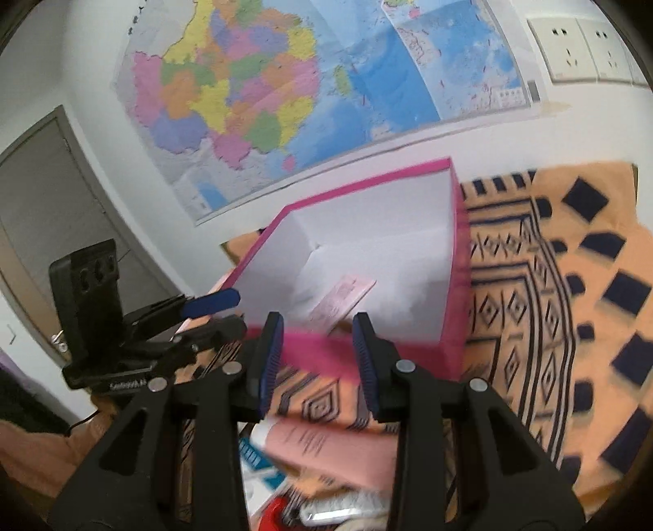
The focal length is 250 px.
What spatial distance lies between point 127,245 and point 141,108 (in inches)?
36.96

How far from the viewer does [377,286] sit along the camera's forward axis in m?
0.32

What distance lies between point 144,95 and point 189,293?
1.21 metres

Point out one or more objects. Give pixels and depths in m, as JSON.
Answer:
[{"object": "box", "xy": [367, 184], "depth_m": 0.338}, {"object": "pink tube", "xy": [333, 449], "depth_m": 0.164}, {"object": "blue-and-white pack", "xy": [257, 458], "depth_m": 0.189}]

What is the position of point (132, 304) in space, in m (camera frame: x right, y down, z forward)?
(-1.059, 0.277, 1.137)

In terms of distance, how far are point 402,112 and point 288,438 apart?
1.308 ft

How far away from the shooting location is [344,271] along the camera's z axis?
386 mm

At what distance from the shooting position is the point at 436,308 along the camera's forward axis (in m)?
0.25

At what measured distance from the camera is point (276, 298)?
403 mm

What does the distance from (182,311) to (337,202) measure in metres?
0.28

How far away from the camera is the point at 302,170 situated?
0.43 meters

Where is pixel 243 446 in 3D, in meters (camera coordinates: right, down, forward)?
(-0.080, 0.206, 0.206)

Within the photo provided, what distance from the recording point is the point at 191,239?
0.90m

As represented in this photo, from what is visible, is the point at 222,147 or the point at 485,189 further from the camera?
the point at 222,147

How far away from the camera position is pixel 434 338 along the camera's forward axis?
22.4 cm

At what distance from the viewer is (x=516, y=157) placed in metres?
0.23

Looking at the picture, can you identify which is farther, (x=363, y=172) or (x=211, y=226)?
(x=211, y=226)
